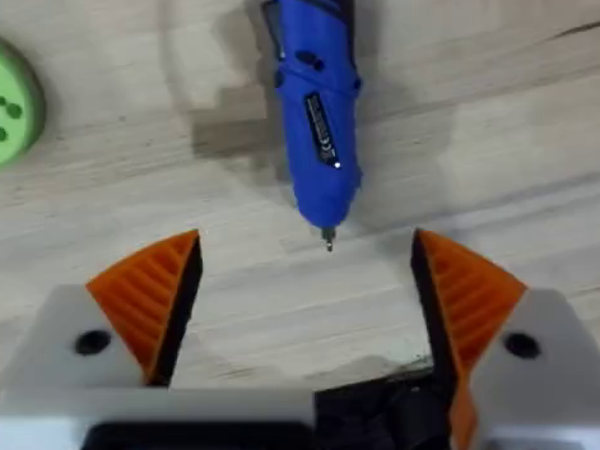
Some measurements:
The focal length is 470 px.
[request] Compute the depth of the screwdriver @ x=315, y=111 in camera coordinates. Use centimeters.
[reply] I'd say 28.3 centimeters.
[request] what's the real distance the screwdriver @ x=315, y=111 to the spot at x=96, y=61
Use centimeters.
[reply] ~14.7 centimeters
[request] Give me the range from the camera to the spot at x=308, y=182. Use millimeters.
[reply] Its depth is about 305 millimeters.
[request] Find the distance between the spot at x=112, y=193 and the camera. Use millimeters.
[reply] It's about 338 millimeters away.
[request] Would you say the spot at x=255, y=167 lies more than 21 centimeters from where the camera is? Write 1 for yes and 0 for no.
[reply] 1
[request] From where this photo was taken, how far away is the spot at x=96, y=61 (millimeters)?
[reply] Roughly 299 millimeters.
